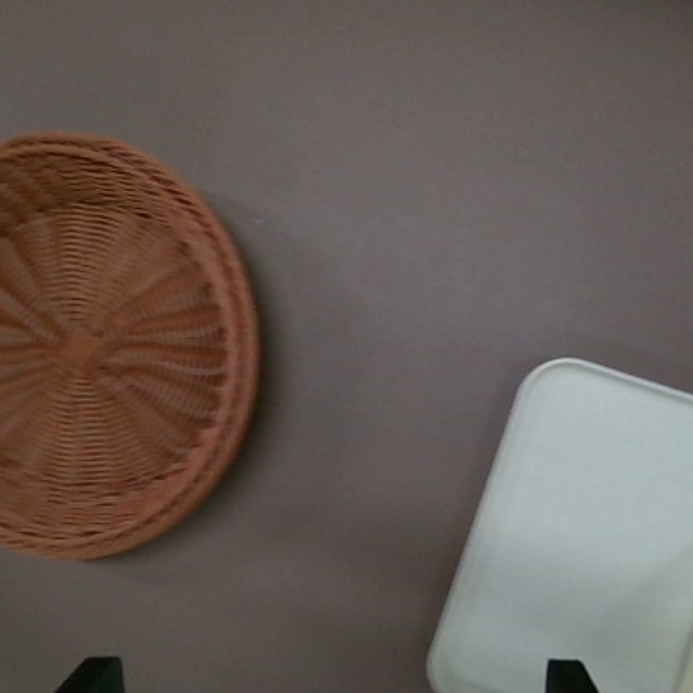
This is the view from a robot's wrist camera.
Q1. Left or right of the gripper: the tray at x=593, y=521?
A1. right

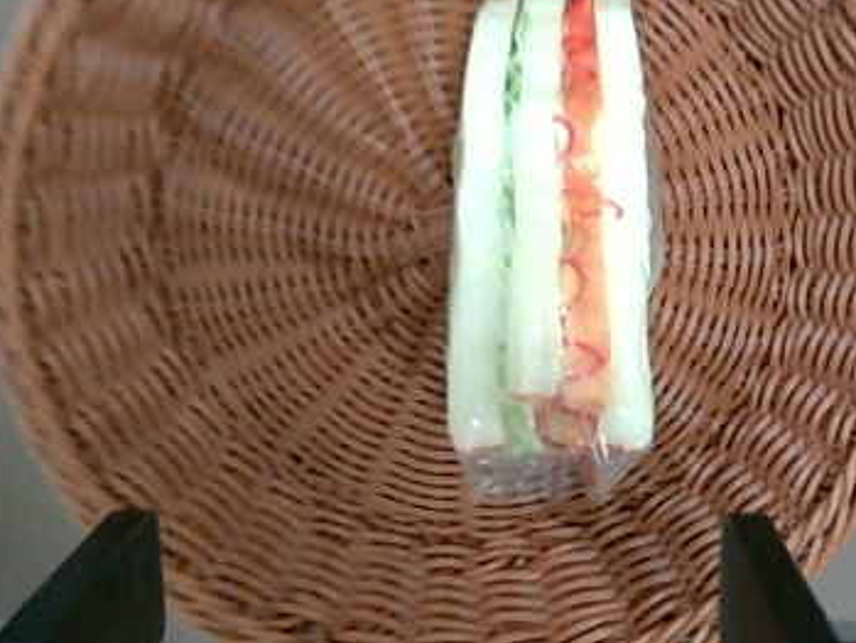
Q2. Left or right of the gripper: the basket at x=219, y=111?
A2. left

